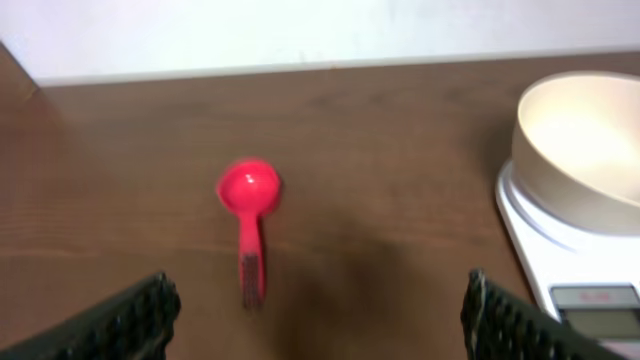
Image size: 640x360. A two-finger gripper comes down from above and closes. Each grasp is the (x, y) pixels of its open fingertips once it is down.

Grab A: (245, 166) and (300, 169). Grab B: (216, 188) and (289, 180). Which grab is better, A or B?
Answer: B

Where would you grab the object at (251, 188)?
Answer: [[215, 201], [289, 194]]

